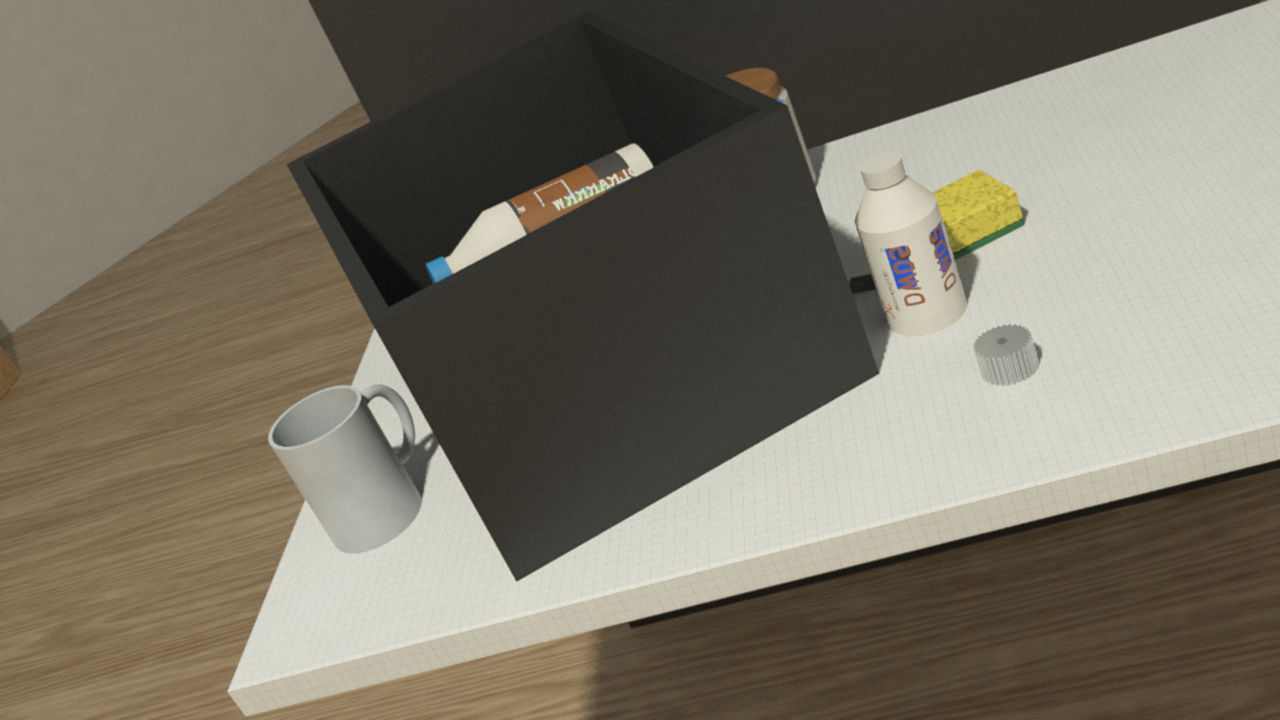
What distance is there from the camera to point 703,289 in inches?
36.16

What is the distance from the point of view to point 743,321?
93.9cm

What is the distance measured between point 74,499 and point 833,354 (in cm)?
245.1

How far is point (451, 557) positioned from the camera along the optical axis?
1.006 meters

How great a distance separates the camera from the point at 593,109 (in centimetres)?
125.5

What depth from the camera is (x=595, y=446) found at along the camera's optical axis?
3.065ft

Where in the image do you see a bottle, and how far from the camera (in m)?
(907, 249), 0.978 m

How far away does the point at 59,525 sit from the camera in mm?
2911

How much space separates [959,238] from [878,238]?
0.127 metres

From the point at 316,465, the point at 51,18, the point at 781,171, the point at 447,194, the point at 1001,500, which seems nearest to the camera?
the point at 1001,500

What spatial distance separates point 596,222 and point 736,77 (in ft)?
1.454

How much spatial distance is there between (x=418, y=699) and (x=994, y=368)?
51.94 inches

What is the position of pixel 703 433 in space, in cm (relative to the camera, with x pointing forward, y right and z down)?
(96.2, 4.4, 5.1)

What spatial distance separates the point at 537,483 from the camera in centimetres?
92.9

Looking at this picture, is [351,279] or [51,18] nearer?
[351,279]

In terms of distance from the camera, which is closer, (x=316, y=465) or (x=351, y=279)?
(x=351, y=279)

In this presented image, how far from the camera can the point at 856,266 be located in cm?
113.6

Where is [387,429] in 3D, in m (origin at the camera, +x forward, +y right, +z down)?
(1.202, -0.221, 0.061)
